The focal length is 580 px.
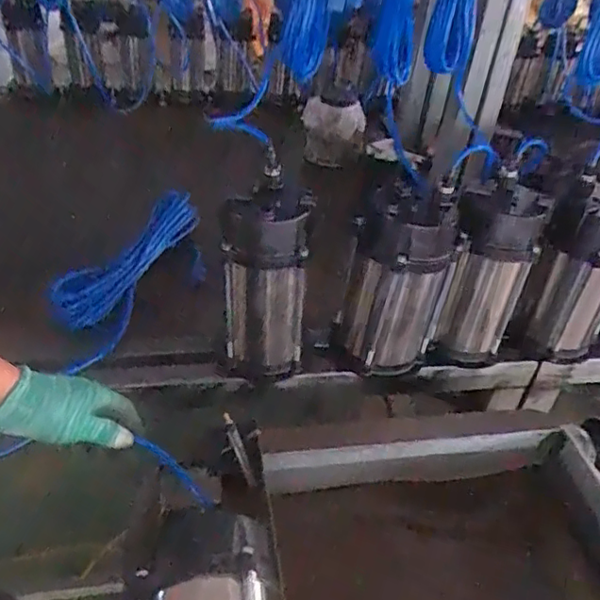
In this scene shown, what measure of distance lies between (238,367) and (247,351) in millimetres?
32

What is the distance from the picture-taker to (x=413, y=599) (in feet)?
2.378

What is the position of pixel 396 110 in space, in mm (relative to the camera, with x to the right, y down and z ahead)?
(218, -426, 1311)

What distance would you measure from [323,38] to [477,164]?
1.080 feet

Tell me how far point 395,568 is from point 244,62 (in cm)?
108.2

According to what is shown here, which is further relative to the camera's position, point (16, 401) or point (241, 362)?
point (241, 362)

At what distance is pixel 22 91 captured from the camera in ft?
4.593

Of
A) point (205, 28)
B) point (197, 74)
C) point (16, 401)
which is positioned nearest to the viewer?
point (16, 401)

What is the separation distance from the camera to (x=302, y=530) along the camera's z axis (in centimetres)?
74.0

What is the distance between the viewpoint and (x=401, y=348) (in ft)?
2.619

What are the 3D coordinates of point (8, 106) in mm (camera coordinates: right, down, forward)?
(-705, -469, 1408)

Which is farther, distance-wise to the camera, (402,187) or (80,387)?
(402,187)

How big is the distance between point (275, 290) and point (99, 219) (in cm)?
96.3

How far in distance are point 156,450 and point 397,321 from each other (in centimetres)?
33.8

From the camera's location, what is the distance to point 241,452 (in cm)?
68.1

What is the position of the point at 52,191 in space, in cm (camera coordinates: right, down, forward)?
(-62.1, -27.1, 145.9)

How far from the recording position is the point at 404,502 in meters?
0.808

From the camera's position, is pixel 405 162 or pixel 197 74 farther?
pixel 197 74

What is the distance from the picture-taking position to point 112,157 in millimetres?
1527

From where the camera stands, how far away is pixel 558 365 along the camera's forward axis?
0.895 metres

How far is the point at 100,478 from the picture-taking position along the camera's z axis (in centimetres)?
117.2

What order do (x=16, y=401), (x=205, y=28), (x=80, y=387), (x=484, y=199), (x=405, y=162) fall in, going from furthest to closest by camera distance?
(x=205, y=28) > (x=405, y=162) > (x=484, y=199) > (x=80, y=387) > (x=16, y=401)

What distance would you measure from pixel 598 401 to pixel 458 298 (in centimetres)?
127.9
